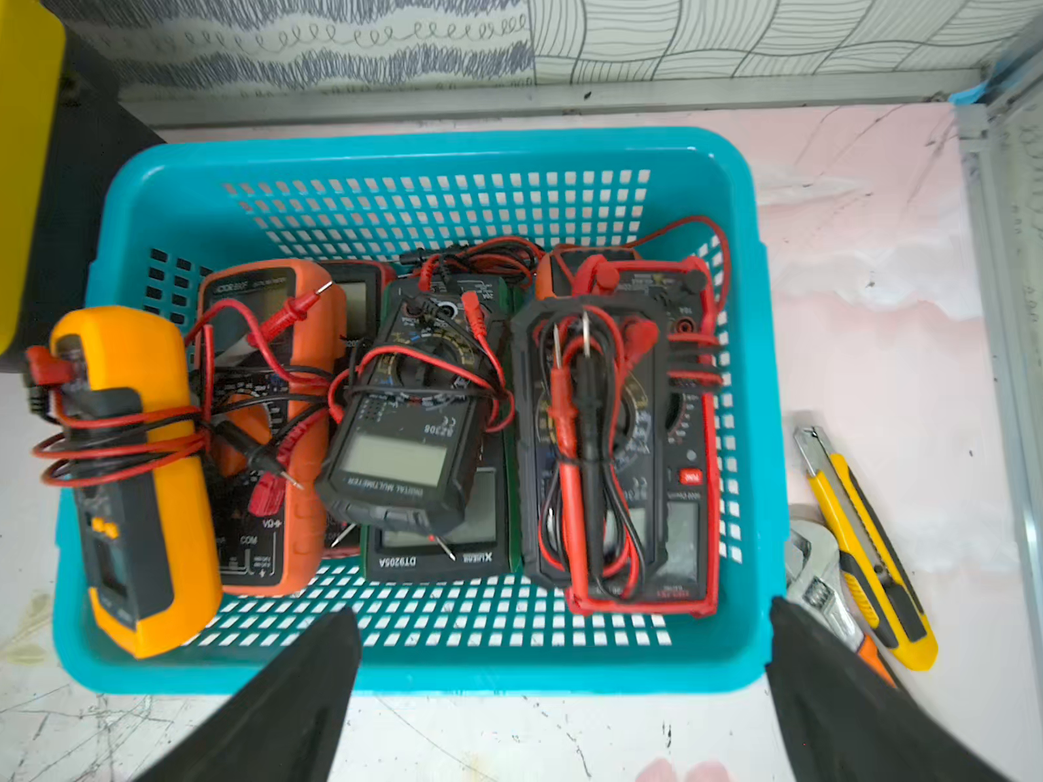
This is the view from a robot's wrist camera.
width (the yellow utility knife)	34 millimetres
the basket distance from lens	263 millimetres
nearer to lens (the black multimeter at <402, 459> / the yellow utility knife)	the black multimeter
